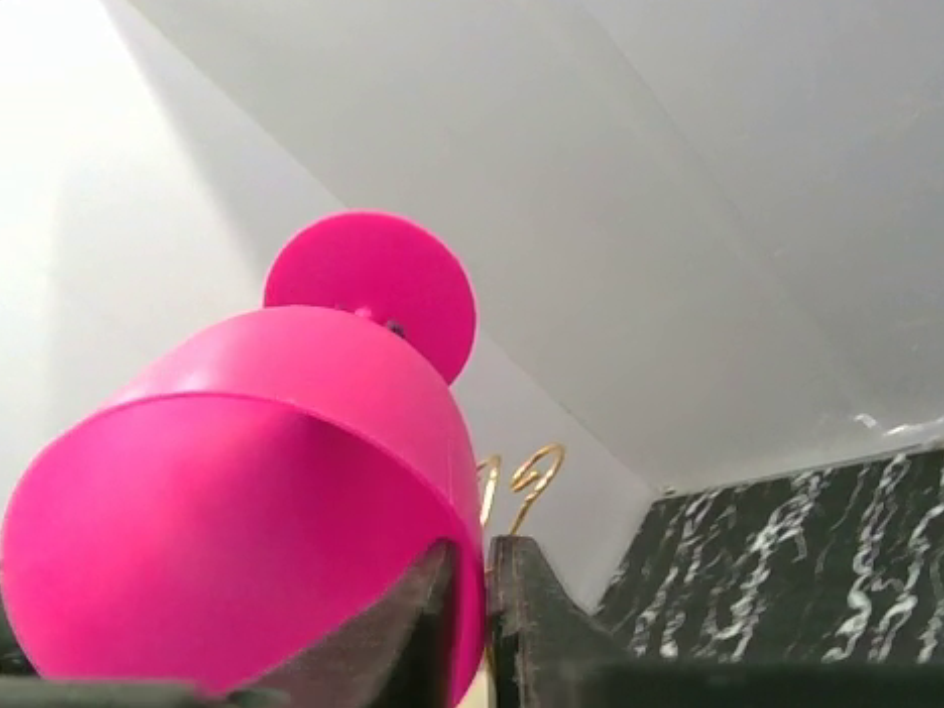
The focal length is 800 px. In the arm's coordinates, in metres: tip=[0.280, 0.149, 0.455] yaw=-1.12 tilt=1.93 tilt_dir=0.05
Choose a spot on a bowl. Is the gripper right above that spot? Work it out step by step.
Bowl: at (214, 515)
Going straight down, the gripper lands at: (474, 550)
Gap right in the picture: about -0.043 m
Gap up in the picture: about 0.024 m
Picture right, in the arm's axes = (cos(yaw), sin(yaw)) = (cos(-1.12), sin(-1.12)) = (0.436, -0.900)
Picture up, in the arm's axes = (-sin(yaw), cos(yaw)) = (0.900, 0.436)
Move = gap right * picture right + gap up * picture up = -0.043 * (0.436, -0.900) + 0.024 * (0.900, 0.436) = (0.003, 0.049) m
Target = tip + move = (0.280, 0.149) + (0.003, 0.049) = (0.283, 0.198) m
Distance to move = sqrt(0.003^2 + 0.049^2) = 0.049 m
Lined up (within 0.02 m)? 0.049 >= 0.02, so no
